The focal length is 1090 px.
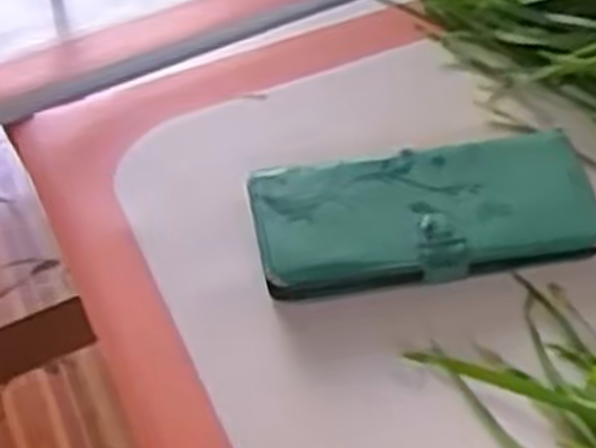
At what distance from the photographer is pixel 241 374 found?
47.8cm

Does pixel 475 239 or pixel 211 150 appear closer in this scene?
pixel 475 239

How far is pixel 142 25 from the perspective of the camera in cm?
64.7

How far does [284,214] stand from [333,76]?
0.125m

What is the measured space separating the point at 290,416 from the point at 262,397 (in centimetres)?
1.5

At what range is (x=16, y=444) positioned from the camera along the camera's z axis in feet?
4.199

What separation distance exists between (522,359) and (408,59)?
0.686 ft

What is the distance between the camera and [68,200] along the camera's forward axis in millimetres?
565

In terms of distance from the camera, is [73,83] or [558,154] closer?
[558,154]

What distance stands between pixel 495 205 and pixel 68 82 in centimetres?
25.2

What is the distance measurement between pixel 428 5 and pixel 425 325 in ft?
0.767

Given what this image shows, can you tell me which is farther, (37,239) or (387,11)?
(37,239)

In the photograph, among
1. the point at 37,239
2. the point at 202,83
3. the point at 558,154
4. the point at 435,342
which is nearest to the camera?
the point at 435,342

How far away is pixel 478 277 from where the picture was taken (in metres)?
0.513

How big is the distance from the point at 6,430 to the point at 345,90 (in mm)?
843

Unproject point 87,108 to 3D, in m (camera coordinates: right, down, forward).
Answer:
(-0.116, -0.063, 0.608)

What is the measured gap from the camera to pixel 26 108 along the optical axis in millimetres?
608

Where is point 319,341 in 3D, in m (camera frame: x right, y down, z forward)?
(0.010, 0.053, 0.494)

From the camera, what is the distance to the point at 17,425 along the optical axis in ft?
4.241

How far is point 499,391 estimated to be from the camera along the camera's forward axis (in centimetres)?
47.0

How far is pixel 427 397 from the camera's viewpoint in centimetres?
47.1

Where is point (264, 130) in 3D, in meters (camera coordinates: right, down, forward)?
(-0.018, -0.050, 0.586)

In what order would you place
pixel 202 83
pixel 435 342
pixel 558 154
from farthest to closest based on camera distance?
1. pixel 202 83
2. pixel 558 154
3. pixel 435 342
